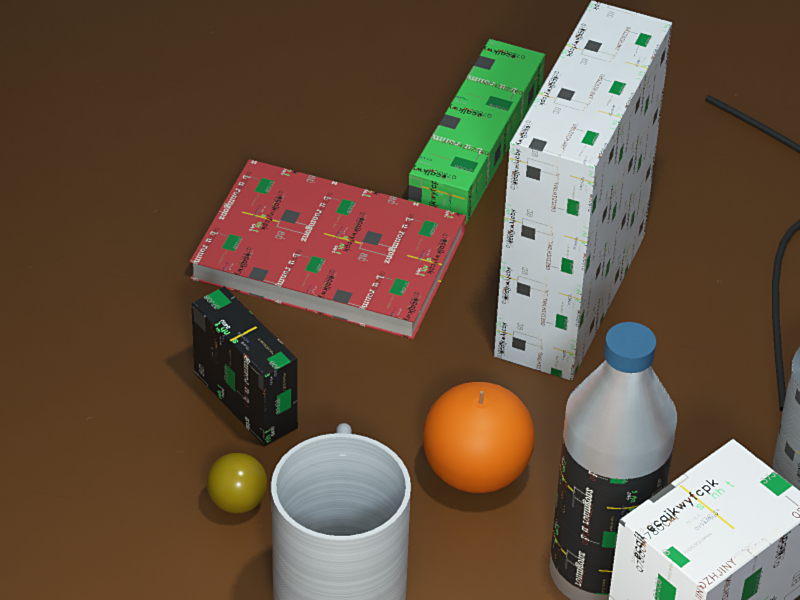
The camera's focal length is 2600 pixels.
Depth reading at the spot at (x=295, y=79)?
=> ~2.04 m
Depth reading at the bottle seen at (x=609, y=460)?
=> ~1.58 m
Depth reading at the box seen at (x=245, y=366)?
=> ~1.74 m
